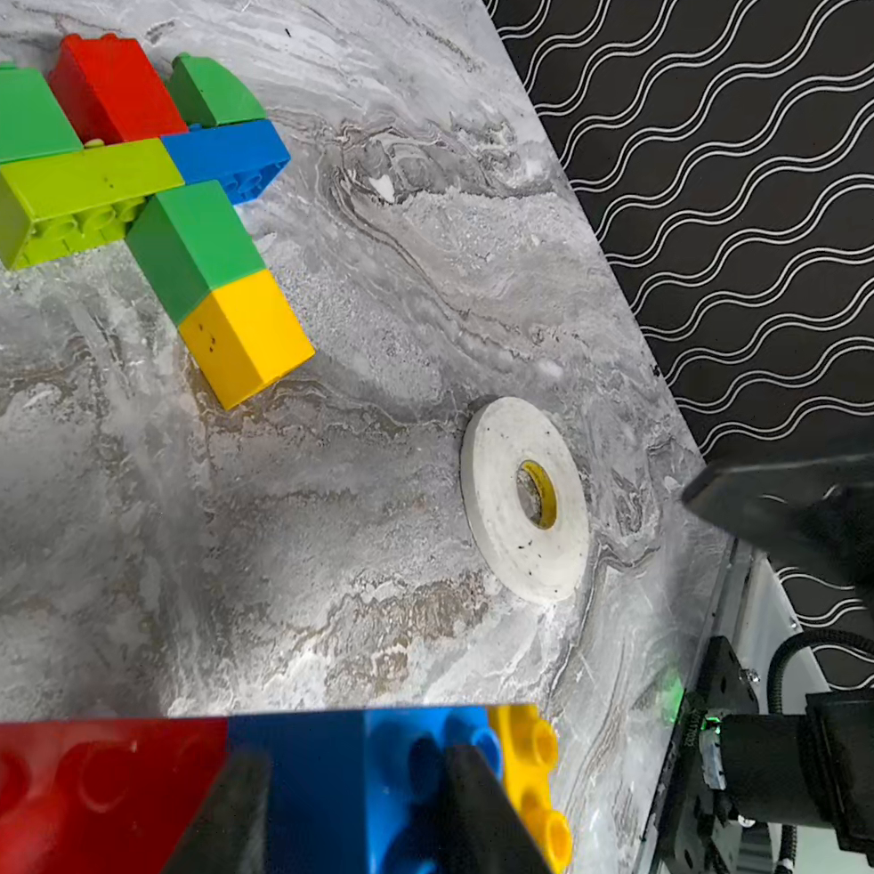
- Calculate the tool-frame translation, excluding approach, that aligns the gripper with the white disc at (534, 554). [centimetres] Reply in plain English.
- The alignment correction needed for the white disc at (534, 554) in the tool frame is 10.2 centimetres to the right and 11.9 centimetres down.
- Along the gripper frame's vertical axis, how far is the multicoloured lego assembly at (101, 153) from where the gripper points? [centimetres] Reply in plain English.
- The TCP, moving up or down in gripper coordinates to center on the multicoloured lego assembly at (101, 153), needs to go 7.9 centimetres up.
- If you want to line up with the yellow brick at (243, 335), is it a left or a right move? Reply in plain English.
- Horizontally, the yellow brick at (243, 335) is offset from the gripper to the left.
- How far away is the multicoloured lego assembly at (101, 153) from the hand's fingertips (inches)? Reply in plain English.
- The multicoloured lego assembly at (101, 153) lies roughly 7.9 inches from the fingertips.
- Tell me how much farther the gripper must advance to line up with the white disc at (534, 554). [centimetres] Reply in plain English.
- Along the tool axis, the white disc at (534, 554) sits beyond the tool tip by 21.9 centimetres.
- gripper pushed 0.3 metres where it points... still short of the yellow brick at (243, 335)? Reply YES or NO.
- NO
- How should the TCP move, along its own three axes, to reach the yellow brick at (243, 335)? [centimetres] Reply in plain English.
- Measured from the fingertips in gripper coordinates, the yellow brick at (243, 335) lies 4.3 centimetres to the left, 2.1 centimetres up and 15.6 centimetres forward.
